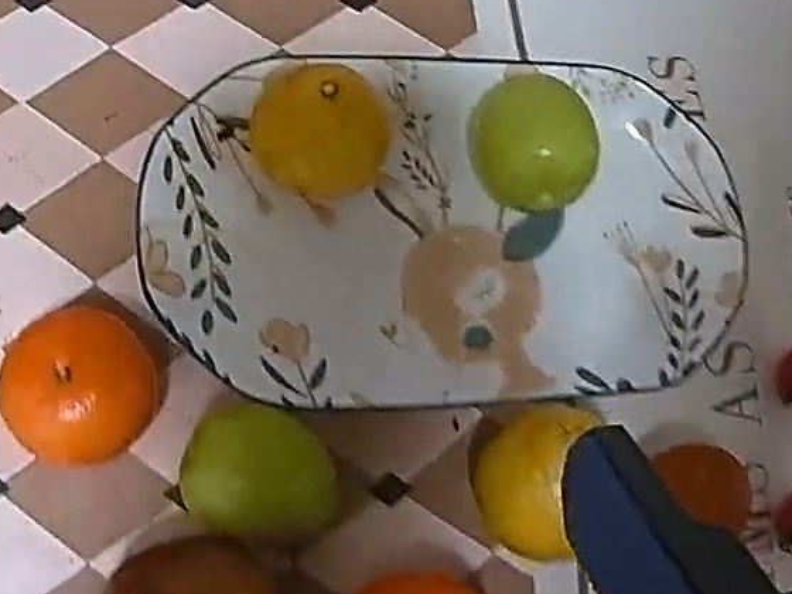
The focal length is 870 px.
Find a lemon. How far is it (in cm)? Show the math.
Location: (320, 125)
Edges: (251, 132), (392, 132)
Size in pixels = 392 − 251 = 141 px
Physical size ≈ 5.8 cm
Distance from the camera = focal length × physical size / size in pixels = 870 × 5.8 / 141 = 35.8 cm
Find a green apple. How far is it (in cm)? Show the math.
Location: (532, 137)
Edges: (533, 71), (533, 212)
Size in pixels = 212 − 71 = 141 px
Physical size ≈ 6.1 cm
Distance from the camera = focal length × physical size / size in pixels = 870 × 6.1 / 141 = 37.6 cm
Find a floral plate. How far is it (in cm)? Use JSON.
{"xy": [415, 292], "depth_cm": 37.3}
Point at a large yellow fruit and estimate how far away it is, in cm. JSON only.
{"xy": [516, 470], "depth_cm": 30.3}
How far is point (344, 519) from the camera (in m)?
0.341
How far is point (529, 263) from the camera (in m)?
0.381
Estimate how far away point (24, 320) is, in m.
0.367
